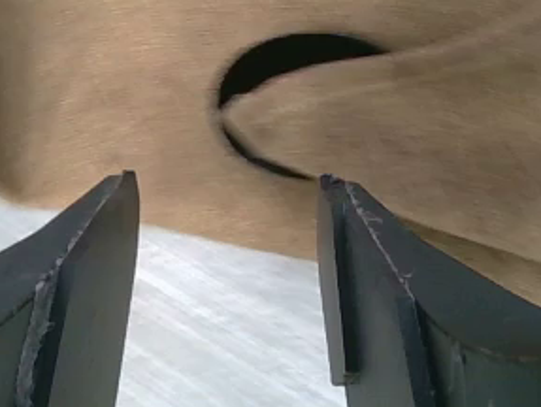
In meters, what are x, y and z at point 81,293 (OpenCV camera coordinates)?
(-0.026, 0.012, 0.101)

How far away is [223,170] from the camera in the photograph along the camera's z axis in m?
0.216

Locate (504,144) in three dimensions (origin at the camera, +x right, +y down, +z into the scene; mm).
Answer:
(55, -14, 176)

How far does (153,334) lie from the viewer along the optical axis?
239 mm

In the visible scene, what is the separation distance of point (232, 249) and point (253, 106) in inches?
2.33

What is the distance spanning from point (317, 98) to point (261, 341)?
0.276ft

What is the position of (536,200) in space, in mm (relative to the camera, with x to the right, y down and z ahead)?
(60, -1, 171)

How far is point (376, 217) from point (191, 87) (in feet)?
0.357

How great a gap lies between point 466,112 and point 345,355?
0.243ft

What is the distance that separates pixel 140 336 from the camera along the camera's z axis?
241 millimetres

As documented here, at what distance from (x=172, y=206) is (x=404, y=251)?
0.422ft

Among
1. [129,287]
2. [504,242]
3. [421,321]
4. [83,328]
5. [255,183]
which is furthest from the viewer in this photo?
[255,183]

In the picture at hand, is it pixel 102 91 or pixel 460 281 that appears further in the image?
pixel 102 91

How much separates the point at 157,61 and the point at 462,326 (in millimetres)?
160

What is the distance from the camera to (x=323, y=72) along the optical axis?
0.173 m

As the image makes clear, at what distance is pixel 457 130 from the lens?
176 millimetres

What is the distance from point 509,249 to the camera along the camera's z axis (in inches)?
6.73

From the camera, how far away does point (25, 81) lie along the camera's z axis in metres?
0.239

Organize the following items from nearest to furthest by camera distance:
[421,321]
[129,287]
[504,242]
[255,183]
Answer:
[421,321], [129,287], [504,242], [255,183]

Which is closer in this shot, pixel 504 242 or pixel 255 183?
pixel 504 242

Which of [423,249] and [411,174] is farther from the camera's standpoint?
[411,174]

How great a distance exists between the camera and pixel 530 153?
0.577 ft

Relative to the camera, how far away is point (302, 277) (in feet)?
0.701
